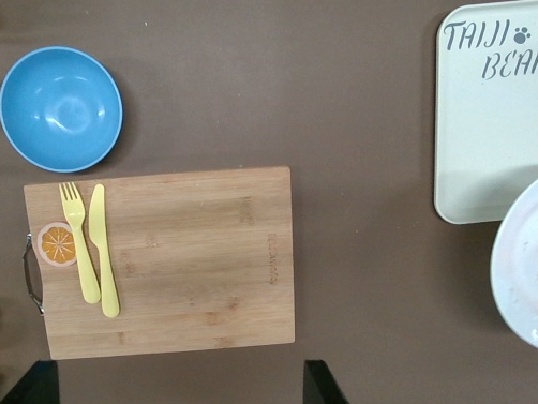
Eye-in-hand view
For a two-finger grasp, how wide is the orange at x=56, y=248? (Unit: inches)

~1.8 inches

